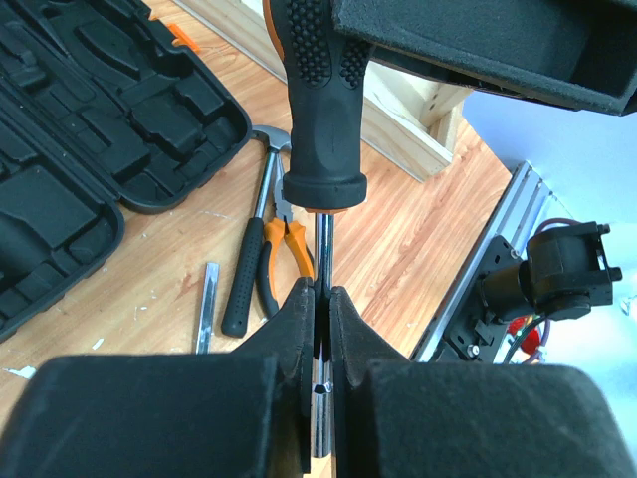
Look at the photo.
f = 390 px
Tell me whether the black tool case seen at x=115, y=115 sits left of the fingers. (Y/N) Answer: Y
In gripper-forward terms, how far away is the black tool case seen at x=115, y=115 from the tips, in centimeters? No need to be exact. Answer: 20
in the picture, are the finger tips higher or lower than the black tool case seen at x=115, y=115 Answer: lower
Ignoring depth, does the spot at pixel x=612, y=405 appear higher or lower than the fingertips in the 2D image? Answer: lower
